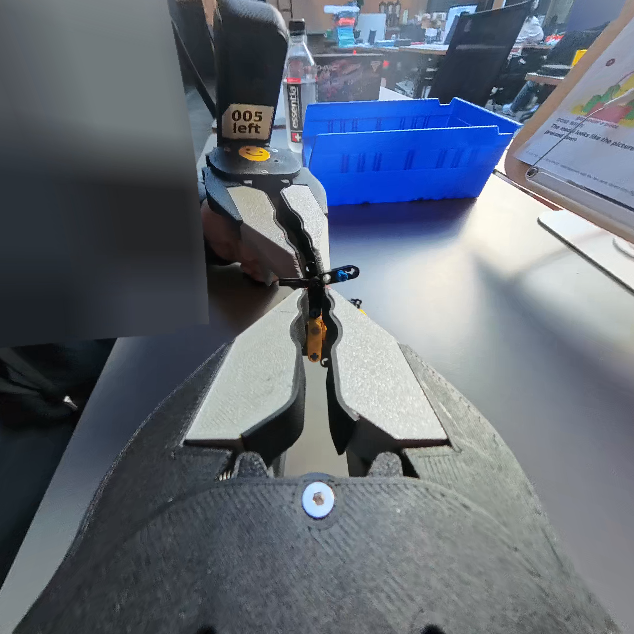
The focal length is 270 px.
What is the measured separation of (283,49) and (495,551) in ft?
0.835

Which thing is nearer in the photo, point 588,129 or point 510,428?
point 510,428

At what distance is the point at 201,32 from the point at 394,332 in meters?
5.774

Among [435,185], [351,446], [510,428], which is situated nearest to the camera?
[351,446]

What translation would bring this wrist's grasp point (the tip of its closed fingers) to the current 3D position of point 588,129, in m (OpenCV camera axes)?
(0.291, -0.186, 0.132)

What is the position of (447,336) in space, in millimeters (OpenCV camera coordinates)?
(120, 18, 245)

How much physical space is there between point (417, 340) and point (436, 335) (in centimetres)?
1.9

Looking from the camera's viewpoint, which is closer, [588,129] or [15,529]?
[15,529]

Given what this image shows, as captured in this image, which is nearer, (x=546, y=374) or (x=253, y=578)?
(x=253, y=578)

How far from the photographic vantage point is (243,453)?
62mm

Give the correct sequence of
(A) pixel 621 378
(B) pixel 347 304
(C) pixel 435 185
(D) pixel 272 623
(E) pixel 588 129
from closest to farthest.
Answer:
(D) pixel 272 623 < (B) pixel 347 304 < (A) pixel 621 378 < (E) pixel 588 129 < (C) pixel 435 185

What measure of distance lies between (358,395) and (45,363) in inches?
12.84

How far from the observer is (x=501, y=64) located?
115.8 centimetres

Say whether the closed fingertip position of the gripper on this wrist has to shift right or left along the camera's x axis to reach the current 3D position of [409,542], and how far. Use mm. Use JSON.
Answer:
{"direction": "right", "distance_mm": 16}

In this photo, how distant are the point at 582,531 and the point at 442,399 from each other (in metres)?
0.166

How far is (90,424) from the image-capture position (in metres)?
0.197

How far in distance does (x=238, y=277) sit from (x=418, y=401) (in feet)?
0.904

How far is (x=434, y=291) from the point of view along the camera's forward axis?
0.288m

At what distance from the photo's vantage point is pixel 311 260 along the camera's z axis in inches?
6.86

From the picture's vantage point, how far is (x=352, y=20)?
4.158 metres

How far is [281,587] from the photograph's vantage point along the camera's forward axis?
0.040 m

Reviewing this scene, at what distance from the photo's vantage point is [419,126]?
0.521 m

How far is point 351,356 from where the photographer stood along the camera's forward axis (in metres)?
0.090

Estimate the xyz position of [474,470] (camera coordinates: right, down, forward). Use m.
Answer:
(0.034, 0.034, 0.058)

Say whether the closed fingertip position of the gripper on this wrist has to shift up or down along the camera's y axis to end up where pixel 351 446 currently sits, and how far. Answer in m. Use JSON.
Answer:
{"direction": "down", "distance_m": 0.050}

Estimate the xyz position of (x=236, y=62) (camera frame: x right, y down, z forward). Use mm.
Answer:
(-52, -165, 172)

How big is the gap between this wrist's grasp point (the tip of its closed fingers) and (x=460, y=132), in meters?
0.366
